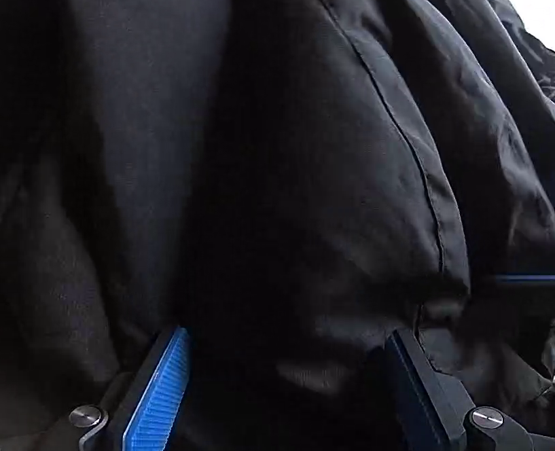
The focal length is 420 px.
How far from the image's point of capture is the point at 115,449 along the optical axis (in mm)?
67

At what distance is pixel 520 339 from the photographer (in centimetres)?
15.4

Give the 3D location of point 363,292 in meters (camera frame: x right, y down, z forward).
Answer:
(0.024, 0.019, 0.115)

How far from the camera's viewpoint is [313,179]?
11.2 cm

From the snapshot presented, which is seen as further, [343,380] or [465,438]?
[343,380]

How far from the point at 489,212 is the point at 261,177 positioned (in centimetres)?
9.5

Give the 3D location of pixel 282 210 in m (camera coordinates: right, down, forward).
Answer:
(0.001, -0.004, 0.114)

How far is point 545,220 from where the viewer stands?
154 mm

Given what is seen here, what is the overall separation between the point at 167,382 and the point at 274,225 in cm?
5.0

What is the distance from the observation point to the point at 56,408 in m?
0.110

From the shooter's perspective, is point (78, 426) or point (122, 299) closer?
point (78, 426)

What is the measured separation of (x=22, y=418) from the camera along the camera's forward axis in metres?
0.105

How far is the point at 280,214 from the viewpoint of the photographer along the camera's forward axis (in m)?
0.114

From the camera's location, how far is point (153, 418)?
0.084m

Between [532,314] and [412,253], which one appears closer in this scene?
[412,253]

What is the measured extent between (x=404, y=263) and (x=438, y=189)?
2.6 cm

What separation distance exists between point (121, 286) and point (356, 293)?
66 mm

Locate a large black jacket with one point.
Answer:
(231, 115)
